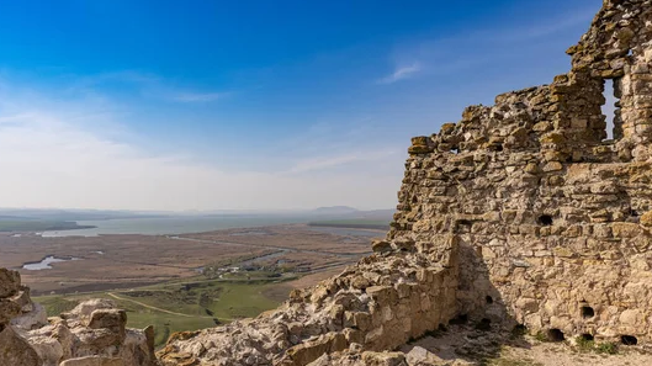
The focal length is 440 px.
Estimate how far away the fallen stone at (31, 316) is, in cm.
398.4
